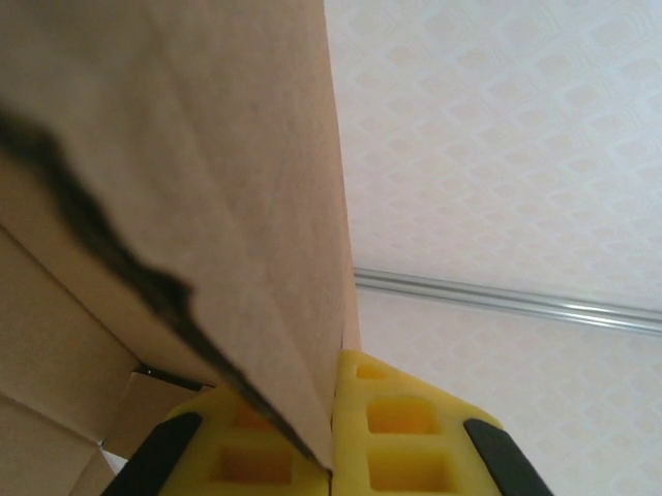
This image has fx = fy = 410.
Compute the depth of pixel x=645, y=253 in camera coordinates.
57.5 cm.
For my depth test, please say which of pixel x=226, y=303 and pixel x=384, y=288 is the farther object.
Pixel x=384, y=288.
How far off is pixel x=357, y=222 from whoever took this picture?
70.0 cm.
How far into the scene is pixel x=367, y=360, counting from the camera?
8.4 cm.
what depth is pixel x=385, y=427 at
7.2 cm.
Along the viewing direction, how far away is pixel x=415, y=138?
49.8 cm.
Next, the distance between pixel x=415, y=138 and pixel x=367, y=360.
45.3 cm.
